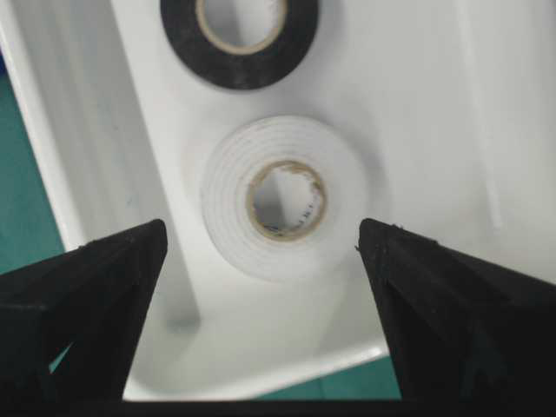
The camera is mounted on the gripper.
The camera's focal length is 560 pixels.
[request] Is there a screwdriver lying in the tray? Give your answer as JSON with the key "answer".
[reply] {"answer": "no"}
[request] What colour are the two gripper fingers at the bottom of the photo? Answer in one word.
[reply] Black
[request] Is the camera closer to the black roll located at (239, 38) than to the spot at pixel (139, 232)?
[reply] no
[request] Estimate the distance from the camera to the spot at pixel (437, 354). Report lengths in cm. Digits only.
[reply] 12.1
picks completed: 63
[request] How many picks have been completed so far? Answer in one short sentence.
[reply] 63 picks have been completed.
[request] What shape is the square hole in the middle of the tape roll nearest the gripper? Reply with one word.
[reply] Round
